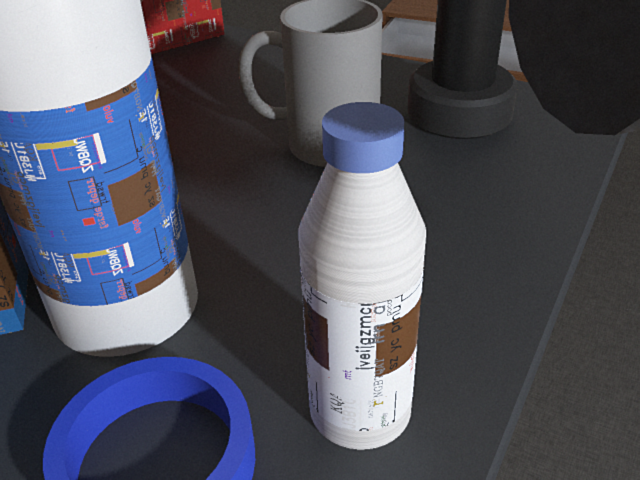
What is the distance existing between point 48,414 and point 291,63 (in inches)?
11.24

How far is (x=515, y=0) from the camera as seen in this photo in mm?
195

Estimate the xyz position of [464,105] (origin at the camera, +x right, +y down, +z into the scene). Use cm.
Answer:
(11.4, -10.6, 53.4)

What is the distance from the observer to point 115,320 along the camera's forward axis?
1.206ft

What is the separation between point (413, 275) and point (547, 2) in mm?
122

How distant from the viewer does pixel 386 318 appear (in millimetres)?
277

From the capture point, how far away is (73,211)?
320 mm

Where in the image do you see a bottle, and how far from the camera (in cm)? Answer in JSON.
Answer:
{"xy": [361, 280], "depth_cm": 26.2}

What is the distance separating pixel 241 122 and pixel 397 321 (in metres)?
0.351

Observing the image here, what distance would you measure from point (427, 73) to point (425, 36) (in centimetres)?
151.8

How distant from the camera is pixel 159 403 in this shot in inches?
14.08

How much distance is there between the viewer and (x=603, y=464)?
1319 mm

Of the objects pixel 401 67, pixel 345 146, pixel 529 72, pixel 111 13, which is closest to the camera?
pixel 529 72

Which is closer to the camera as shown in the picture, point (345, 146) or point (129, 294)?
point (345, 146)

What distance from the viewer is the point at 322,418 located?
33.1 centimetres

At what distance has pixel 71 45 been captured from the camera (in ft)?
0.906

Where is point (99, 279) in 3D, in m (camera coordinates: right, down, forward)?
(-0.113, 0.020, 0.348)

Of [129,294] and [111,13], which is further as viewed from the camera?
[129,294]
